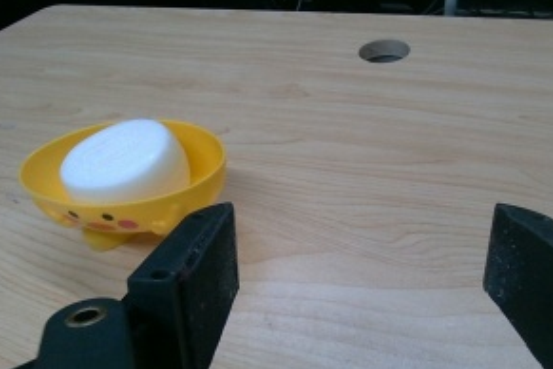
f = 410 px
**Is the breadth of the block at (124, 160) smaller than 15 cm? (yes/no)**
yes

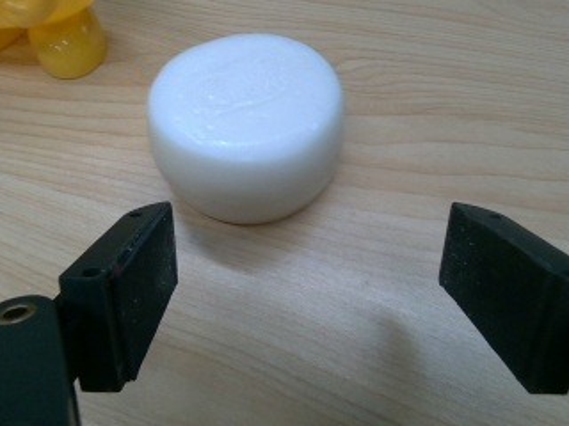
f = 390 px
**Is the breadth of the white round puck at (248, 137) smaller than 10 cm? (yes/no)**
yes

